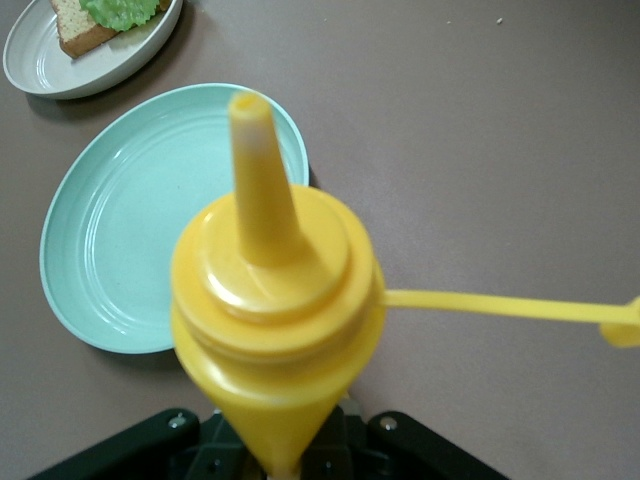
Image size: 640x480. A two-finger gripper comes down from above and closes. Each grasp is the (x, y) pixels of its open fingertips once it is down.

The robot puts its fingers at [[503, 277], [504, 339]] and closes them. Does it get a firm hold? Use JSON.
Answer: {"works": true}

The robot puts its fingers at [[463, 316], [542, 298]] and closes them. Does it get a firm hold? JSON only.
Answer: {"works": false, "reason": "too_narrow"}

